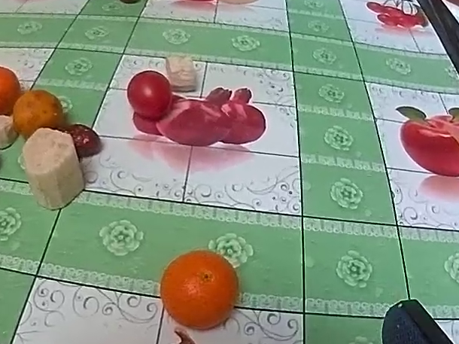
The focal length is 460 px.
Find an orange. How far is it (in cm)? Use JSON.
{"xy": [199, 284], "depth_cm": 18.8}
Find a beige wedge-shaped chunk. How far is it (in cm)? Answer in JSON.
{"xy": [49, 156], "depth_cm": 23.6}
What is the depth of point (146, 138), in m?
0.289
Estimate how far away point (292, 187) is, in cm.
26.3
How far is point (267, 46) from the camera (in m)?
0.366
